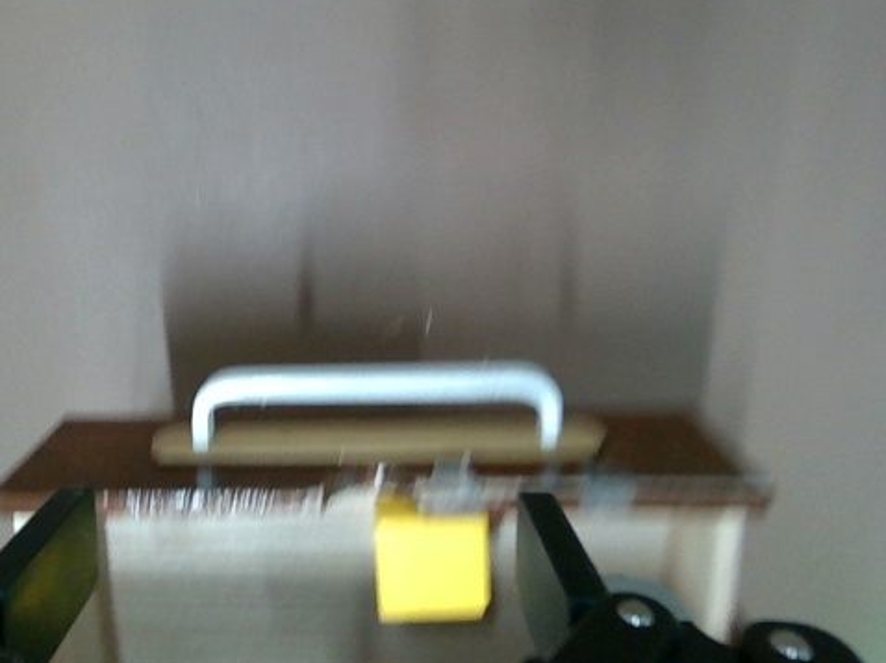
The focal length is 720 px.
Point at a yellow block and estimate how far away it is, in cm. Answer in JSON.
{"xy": [432, 558], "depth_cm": 35.3}
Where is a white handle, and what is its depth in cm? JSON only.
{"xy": [412, 382], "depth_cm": 30.5}
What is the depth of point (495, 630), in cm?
39.3
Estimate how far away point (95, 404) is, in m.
0.494
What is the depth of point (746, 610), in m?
0.519
